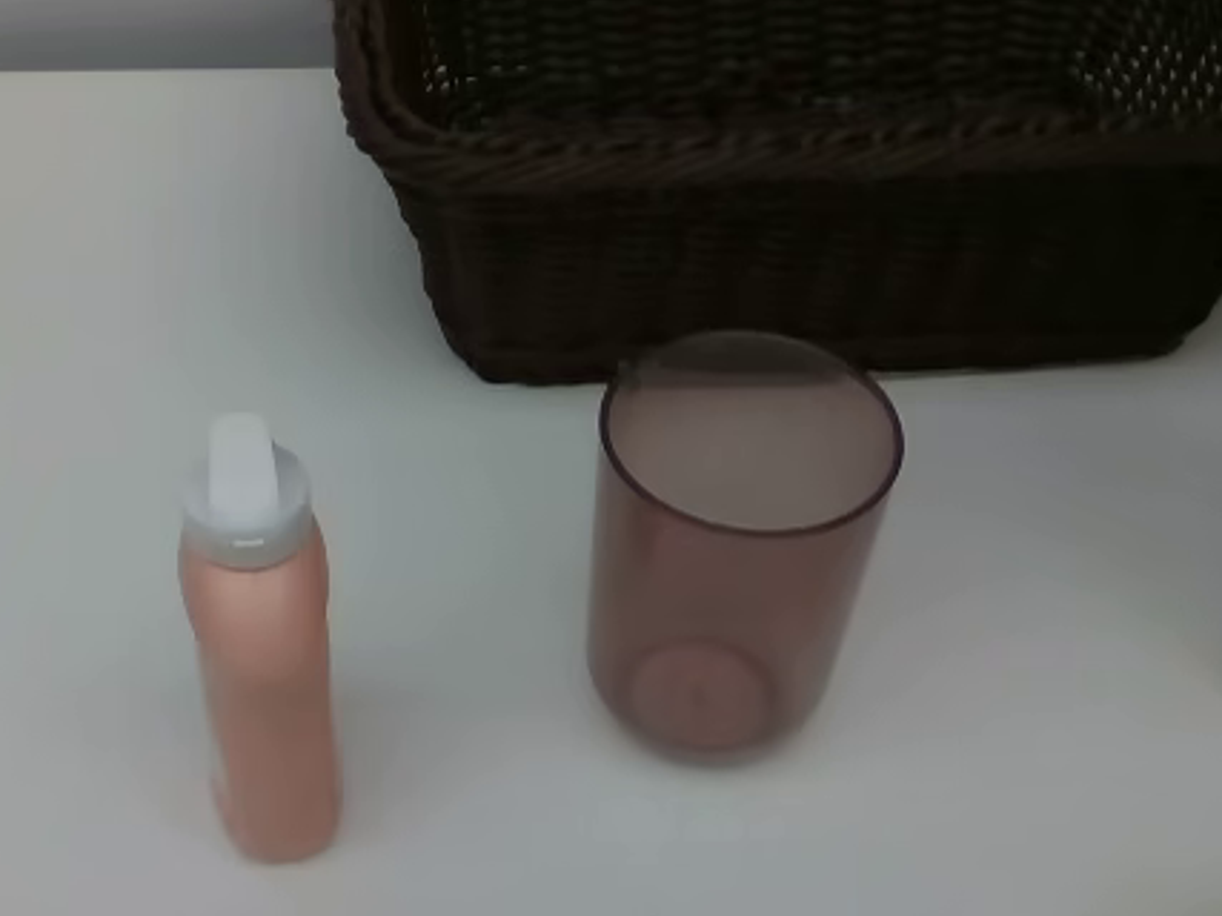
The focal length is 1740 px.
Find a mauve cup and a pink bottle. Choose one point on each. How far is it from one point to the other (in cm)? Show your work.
Mauve cup: at (751, 450), depth ≈ 43.9 cm
Pink bottle: at (253, 553), depth ≈ 37.1 cm
Difference across the image ≈ 12.2 cm
Depth difference = 43.9 - 37.1 = 6.8 cm
Straight-line distance = sqrt(difference across the image^2 + depth difference^2) = sqrt(12.2^2 + 6.8^2) = 14.0 cm
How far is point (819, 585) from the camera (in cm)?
39.8
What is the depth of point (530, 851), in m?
0.443
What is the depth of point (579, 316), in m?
0.525
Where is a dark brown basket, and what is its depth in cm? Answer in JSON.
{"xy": [888, 135], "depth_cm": 46.7}
